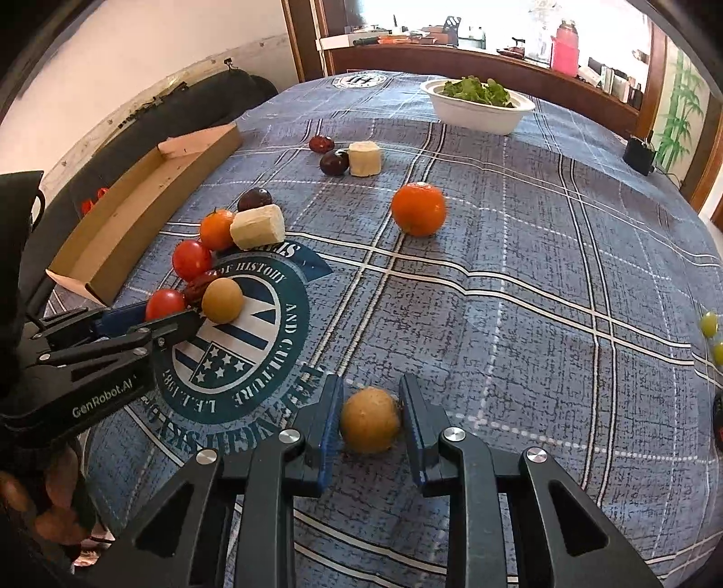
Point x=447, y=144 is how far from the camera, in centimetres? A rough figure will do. About 26 cm
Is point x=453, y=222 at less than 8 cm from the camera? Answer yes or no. No
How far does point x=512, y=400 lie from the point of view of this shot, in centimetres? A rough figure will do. About 12 cm
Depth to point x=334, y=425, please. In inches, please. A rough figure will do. About 4 in
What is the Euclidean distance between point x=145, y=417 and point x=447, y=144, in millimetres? About 368 mm
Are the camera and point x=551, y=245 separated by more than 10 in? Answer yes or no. No
